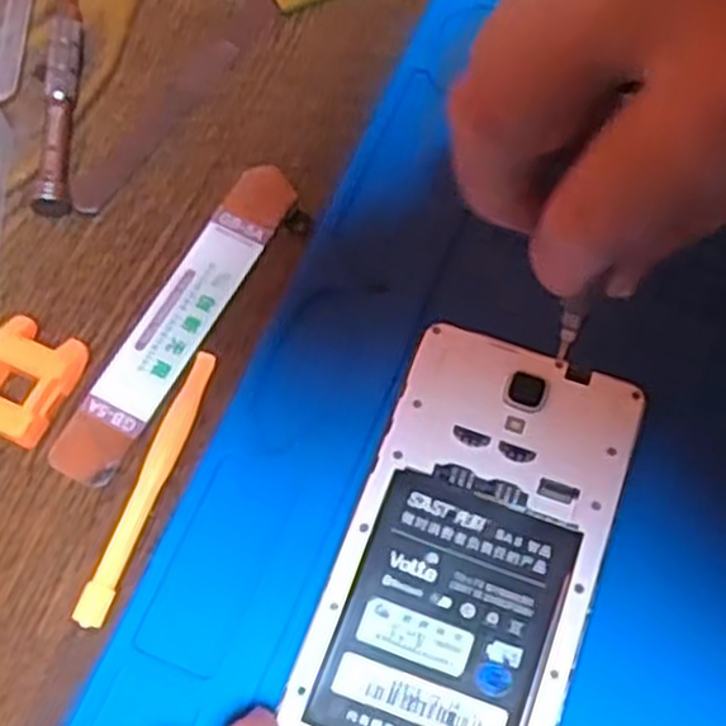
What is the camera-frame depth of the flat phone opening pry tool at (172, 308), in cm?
29.6
